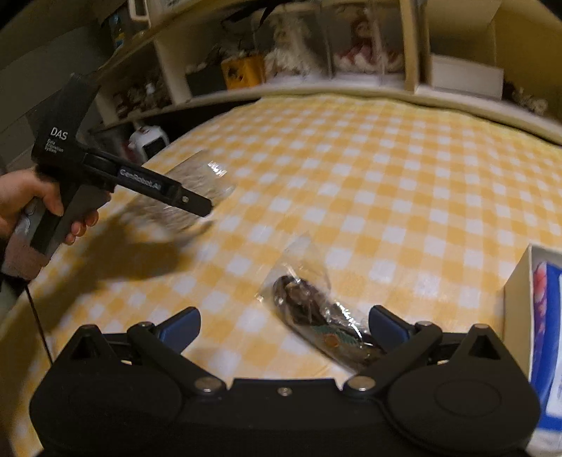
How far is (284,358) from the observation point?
6.77 inches

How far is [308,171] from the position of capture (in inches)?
11.87

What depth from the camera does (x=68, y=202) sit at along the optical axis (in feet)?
0.526

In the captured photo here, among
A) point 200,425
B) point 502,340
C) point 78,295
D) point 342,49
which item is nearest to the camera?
point 200,425

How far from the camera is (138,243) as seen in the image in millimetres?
273

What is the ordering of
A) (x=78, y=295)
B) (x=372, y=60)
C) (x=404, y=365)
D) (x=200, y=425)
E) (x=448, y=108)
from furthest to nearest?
(x=372, y=60)
(x=448, y=108)
(x=78, y=295)
(x=404, y=365)
(x=200, y=425)

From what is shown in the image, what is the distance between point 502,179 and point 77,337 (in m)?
0.398

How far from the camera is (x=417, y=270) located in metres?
0.195

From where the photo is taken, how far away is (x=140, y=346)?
6.9cm

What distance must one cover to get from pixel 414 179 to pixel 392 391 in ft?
0.873

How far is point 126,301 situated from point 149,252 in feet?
0.206

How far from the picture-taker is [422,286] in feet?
0.608

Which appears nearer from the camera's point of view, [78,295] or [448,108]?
[78,295]

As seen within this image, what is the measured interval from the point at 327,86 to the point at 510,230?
45.6 cm

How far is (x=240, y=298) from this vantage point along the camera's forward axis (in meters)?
0.210

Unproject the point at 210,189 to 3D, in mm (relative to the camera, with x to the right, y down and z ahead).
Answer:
(-90, -64, 294)

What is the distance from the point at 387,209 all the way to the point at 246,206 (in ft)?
0.486

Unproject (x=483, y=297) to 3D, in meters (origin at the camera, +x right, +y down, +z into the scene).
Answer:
(0.158, 0.044, 0.164)

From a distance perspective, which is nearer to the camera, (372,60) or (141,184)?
(141,184)

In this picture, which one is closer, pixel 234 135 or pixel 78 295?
pixel 78 295

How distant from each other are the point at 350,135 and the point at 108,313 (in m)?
0.377

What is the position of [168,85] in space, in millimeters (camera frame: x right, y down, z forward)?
(-378, -504, 659)

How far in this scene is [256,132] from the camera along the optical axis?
1.307 ft
